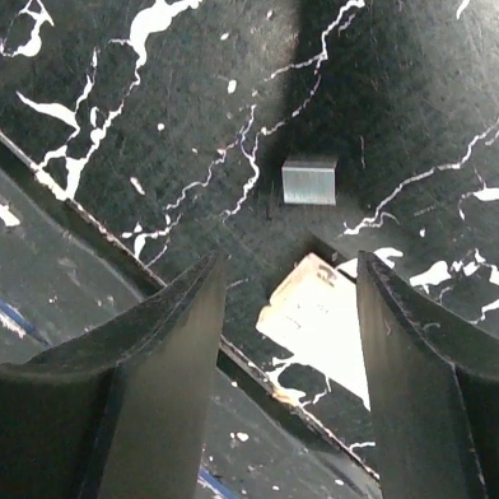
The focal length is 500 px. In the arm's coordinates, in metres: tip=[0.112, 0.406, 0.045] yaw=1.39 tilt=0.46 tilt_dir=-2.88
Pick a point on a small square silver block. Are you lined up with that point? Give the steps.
Small square silver block: at (309, 177)
Spot straight below the gripper: (307, 220)
Offset right in the picture ≈ 0.002 m
Offset up in the picture ≈ 0.019 m
Picture right, in the arm's axes = (cos(yaw), sin(yaw)) = (cos(1.39), sin(1.39)) = (0.180, 0.984)
Picture up, in the arm's axes = (-sin(yaw), cos(yaw)) = (-0.984, 0.180)
Move = offset right × picture right + offset up × picture up = 0.002 × (0.180, 0.984) + 0.019 × (-0.984, 0.180) = (-0.018, 0.005) m
New position = tip + move = (0.112, 0.406) + (-0.018, 0.005) = (0.094, 0.411) m
Distance to move = √((-0.018)² + 0.005²) = 0.019 m
Lined up (within 0.02 m)? 0.019 < 0.02, so yes
